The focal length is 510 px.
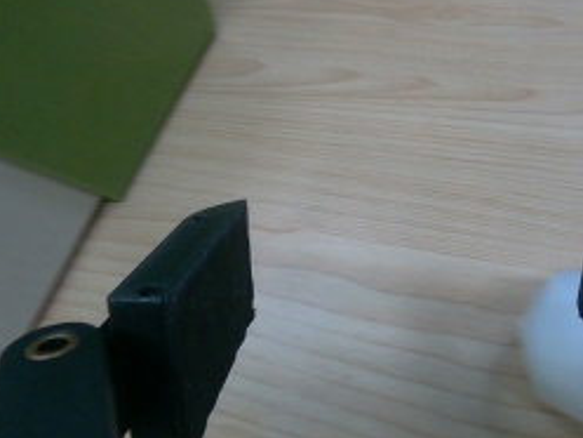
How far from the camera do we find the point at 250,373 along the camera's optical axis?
170 millimetres

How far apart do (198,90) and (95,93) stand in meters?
0.068

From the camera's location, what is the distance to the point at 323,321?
0.176 m

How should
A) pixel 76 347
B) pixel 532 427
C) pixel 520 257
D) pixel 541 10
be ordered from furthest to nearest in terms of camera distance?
pixel 541 10 → pixel 520 257 → pixel 532 427 → pixel 76 347

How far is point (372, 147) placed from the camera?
8.63 inches

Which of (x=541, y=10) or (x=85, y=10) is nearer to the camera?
(x=85, y=10)

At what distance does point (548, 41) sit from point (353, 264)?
0.524 ft

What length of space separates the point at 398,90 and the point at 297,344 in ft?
0.428

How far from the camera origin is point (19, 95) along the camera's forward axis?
0.169 meters

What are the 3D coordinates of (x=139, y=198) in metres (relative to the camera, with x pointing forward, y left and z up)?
(0.224, 0.062, 0.008)

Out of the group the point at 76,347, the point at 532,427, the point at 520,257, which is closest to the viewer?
the point at 76,347

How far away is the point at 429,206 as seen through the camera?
0.196m

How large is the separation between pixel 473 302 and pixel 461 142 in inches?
2.98

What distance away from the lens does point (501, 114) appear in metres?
0.217

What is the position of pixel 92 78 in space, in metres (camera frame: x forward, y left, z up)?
(0.198, 0.071, 0.051)

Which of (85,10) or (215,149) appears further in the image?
(215,149)

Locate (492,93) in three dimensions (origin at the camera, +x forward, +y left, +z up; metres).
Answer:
(0.226, -0.093, 0.059)

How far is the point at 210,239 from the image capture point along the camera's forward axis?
86 mm

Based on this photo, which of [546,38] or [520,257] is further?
[546,38]

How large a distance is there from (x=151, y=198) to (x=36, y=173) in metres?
0.048

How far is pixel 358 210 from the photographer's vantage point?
0.657 ft

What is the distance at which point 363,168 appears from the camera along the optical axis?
0.213m

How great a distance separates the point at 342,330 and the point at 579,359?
3.06 inches
